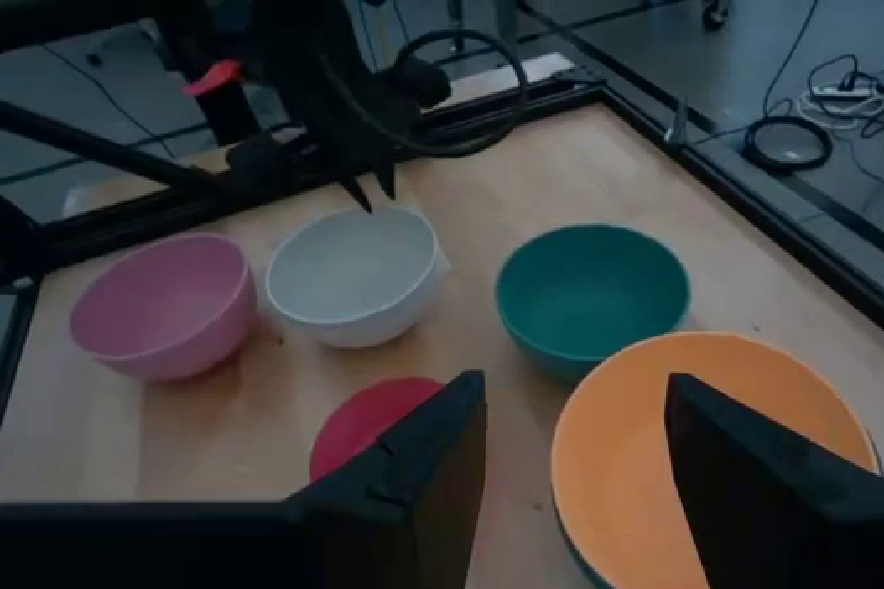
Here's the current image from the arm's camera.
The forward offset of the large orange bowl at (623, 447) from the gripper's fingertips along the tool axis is 204 millimeters.
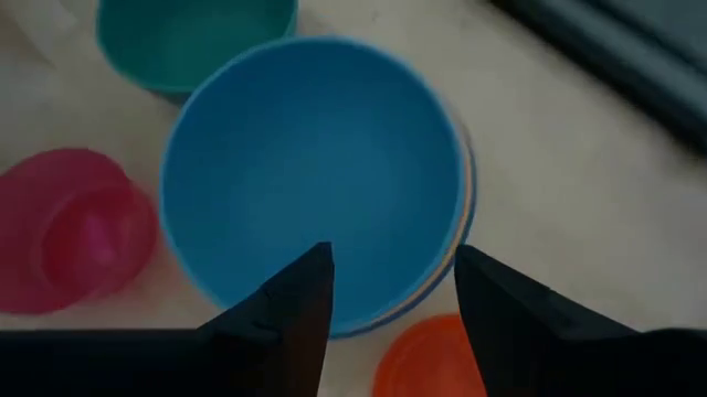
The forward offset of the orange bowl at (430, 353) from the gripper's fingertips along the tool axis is 107 millimeters.
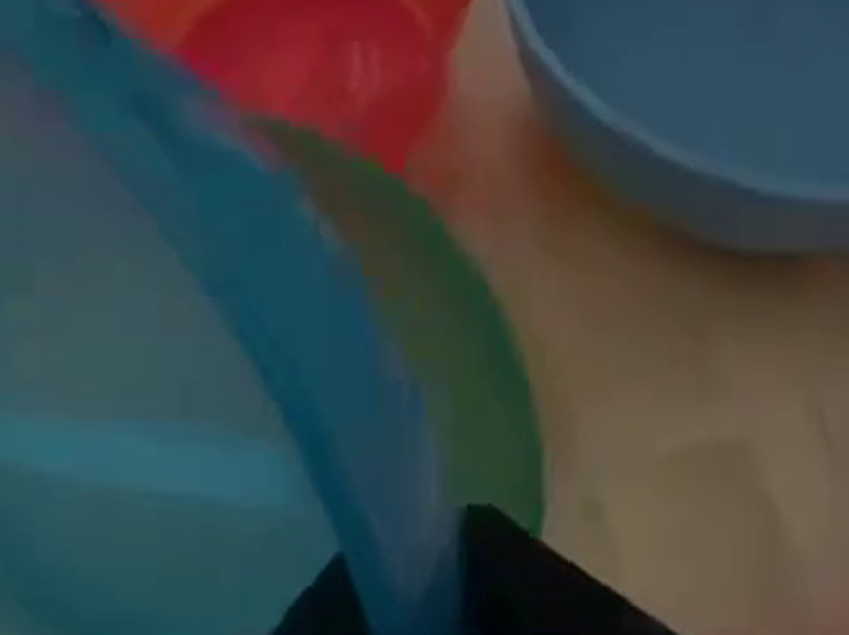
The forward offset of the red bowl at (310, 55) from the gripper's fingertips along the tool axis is 205 millimeters.
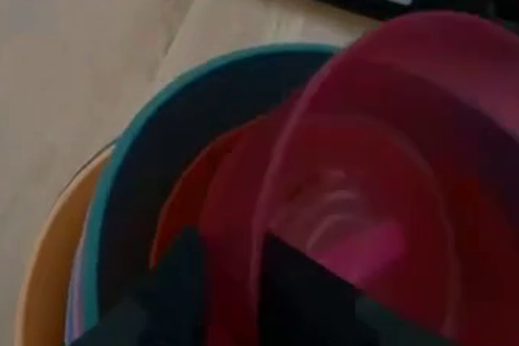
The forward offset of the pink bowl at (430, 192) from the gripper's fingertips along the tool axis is 43 millimeters.
